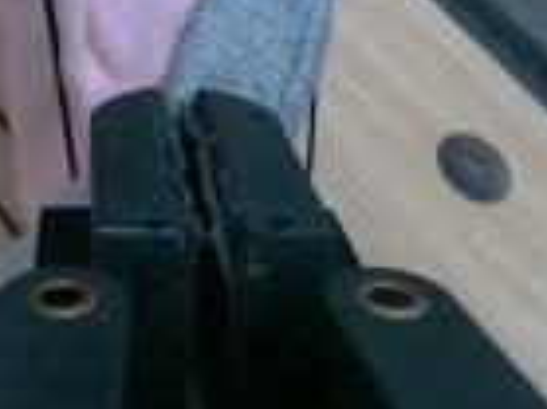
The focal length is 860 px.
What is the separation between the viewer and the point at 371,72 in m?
0.563

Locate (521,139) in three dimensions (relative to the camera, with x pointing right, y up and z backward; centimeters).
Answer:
(15.4, 4.4, -58.4)

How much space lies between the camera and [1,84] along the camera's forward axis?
409mm

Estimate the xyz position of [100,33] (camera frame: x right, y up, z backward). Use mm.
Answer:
(-58, 57, -277)

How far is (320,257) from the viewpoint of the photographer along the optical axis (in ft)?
0.261

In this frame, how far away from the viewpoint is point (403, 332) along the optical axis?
2.73 inches

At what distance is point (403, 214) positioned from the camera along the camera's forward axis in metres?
0.520

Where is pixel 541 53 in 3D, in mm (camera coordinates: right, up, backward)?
(450, 266, -1565)

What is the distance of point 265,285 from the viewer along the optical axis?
79 millimetres

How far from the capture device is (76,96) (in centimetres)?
28.8

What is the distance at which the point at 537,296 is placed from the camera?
52.8 centimetres

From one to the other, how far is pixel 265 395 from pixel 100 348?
0.073 ft

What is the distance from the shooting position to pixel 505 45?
154.4cm
